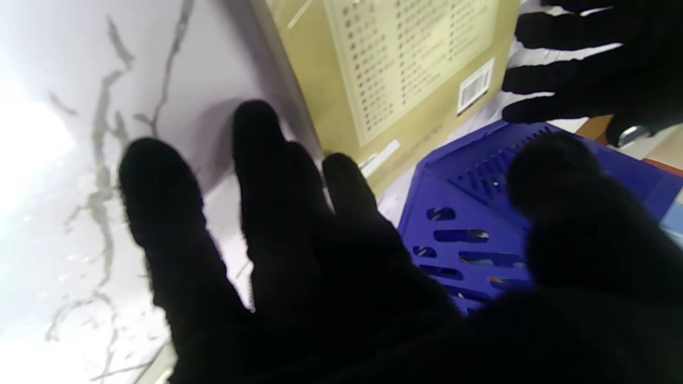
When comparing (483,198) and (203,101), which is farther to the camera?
(483,198)

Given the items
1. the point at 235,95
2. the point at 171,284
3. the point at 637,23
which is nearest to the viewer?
the point at 171,284

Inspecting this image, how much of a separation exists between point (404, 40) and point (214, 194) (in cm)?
10.3

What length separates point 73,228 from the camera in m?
0.092

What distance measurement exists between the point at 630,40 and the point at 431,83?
0.136m

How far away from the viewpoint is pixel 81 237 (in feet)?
0.314

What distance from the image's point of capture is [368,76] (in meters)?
0.122

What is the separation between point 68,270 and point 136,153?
0.180ft

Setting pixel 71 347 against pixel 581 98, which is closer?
pixel 71 347

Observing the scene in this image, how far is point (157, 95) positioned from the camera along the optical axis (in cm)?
8.7

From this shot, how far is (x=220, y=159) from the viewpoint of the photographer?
11.4cm

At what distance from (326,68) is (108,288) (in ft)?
0.390

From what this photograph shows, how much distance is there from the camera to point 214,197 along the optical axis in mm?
122

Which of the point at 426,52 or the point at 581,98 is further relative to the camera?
the point at 581,98

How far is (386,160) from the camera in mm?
169

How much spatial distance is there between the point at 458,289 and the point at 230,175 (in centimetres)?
18.5

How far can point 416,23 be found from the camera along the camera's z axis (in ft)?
0.401

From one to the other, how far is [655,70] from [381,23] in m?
0.182

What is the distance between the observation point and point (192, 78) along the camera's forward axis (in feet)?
0.299

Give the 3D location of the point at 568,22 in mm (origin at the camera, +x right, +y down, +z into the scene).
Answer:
(153, -111, 187)

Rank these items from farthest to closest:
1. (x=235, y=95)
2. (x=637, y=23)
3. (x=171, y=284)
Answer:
(x=637, y=23)
(x=235, y=95)
(x=171, y=284)

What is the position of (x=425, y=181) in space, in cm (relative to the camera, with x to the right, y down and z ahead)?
(6.5, -0.8, 20.7)

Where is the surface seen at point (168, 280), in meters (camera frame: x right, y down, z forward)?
(-0.042, 0.022, 0.074)
